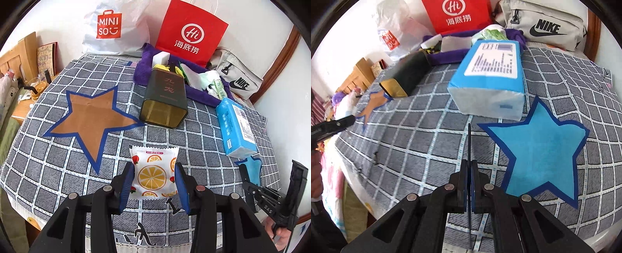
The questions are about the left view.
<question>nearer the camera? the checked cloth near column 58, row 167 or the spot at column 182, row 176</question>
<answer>The spot at column 182, row 176</answer>
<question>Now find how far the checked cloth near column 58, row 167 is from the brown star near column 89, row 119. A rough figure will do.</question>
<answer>108 mm</answer>
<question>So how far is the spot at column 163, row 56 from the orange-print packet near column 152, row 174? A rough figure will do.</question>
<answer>345 mm</answer>
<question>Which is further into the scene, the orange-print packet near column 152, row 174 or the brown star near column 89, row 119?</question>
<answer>The brown star</answer>
